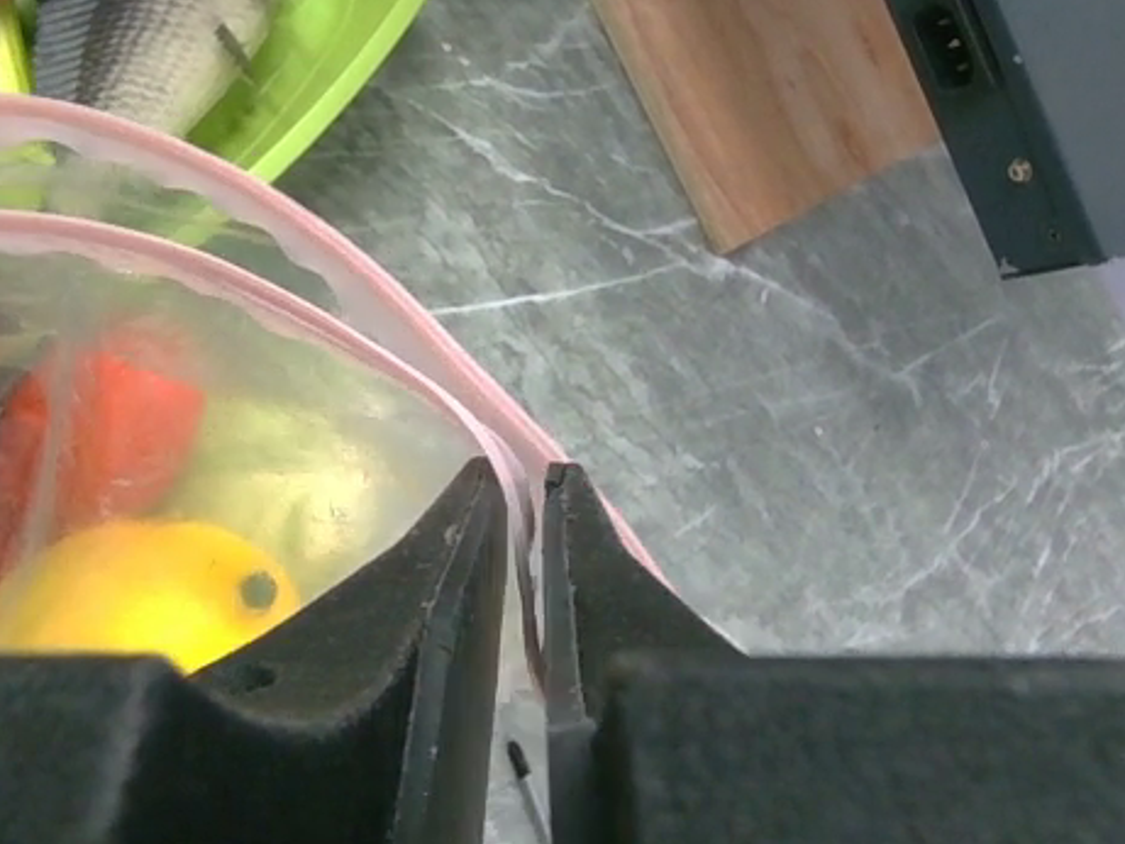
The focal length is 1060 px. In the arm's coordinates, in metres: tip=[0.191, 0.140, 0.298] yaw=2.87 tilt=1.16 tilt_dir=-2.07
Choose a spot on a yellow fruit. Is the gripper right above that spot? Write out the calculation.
Yellow fruit: pixel (167, 589)
Where the gripper would land: (203, 555)
Gap right in the image ≈ -0.037 m
Gap up in the image ≈ -0.015 m
Image right, in the arm's axes = (cos(yaw), sin(yaw)) = (cos(2.87), sin(2.87)) = (-0.963, 0.268)
Image up, in the arm's axes = (-sin(yaw), cos(yaw)) = (-0.268, -0.963)
Move = gap right × image right + gap up × image up = -0.037 × (-0.963, 0.268) + (-0.015) × (-0.268, -0.963) = (0.040, 0.005) m
Goal = tip + move = (0.191, 0.140) + (0.040, 0.005) = (0.231, 0.145) m
Length of the move = √(0.040² + 0.005²) = 0.040 m
Lined up (within 0.02 m)? 0.040 ≥ 0.02, so no
